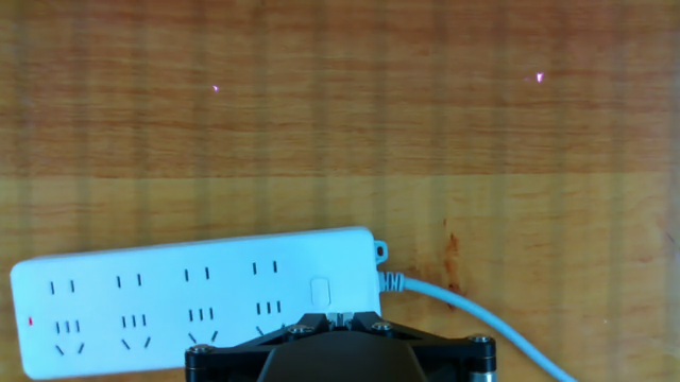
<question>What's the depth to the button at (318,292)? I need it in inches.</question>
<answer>About 11.8 in from the camera.</answer>
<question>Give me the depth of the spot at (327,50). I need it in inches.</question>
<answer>12.6 in.</answer>
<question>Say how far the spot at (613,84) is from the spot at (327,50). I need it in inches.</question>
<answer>Close to 7.5 in.</answer>
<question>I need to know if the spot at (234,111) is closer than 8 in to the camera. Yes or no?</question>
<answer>no</answer>
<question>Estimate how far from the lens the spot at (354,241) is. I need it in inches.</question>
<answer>It's about 11.8 in away.</answer>
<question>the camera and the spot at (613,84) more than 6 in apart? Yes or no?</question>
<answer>yes</answer>
